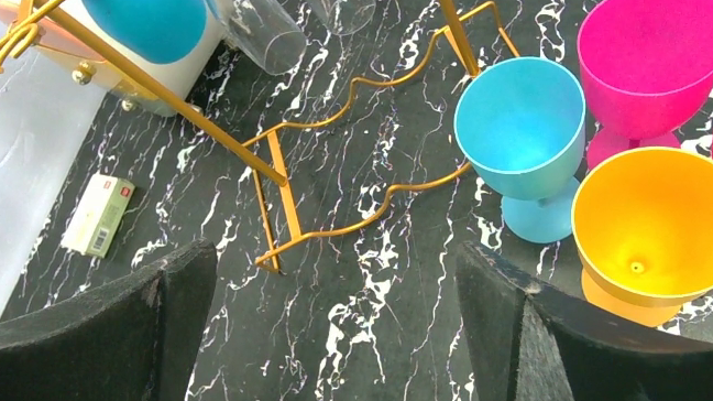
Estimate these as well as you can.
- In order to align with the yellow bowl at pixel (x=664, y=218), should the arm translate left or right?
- Right
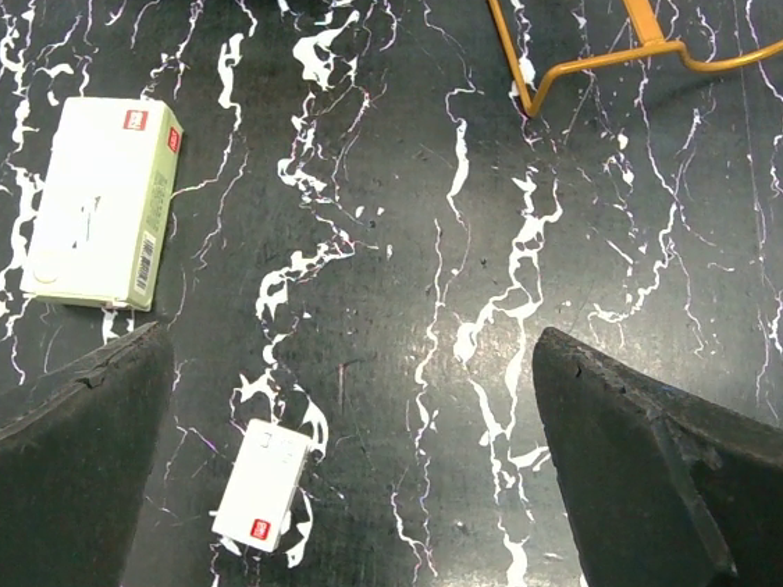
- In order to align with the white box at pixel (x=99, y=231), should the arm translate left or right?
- Left
